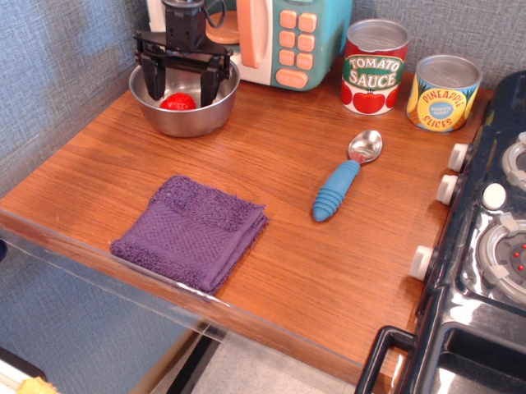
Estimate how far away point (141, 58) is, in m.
0.510
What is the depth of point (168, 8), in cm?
46.4
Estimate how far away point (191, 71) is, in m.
0.517
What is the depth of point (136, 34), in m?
0.506
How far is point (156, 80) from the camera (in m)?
0.528
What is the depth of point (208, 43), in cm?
51.1
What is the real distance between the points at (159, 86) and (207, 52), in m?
0.076
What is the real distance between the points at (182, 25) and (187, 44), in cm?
2.0
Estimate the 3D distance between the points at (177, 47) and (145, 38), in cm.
3.6
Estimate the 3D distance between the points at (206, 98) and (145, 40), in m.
0.082
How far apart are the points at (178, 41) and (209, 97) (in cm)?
6.4
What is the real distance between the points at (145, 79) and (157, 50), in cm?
3.2
